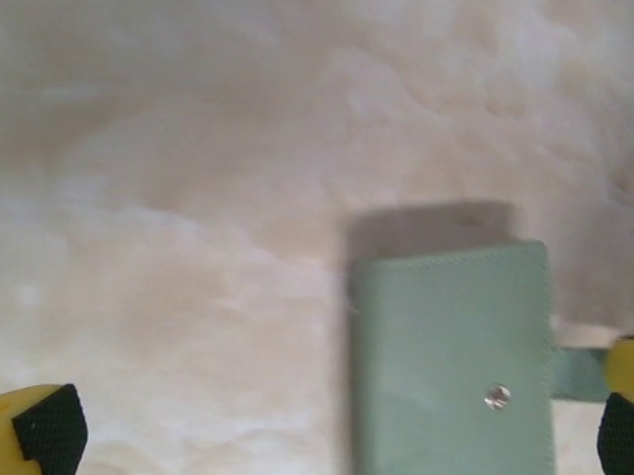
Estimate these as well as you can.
Question: Tell me the distance from the viewpoint to the card holder located at <454, 387>. In centimeters, please. Answer in a sentence.
Answer: It's 18.7 centimetres away.

Question: What's the lateral misalignment of the card holder located at <454, 387> relative to the jaws in centimeters? Answer in a sentence.
Answer: It comes to 4.0 centimetres right.

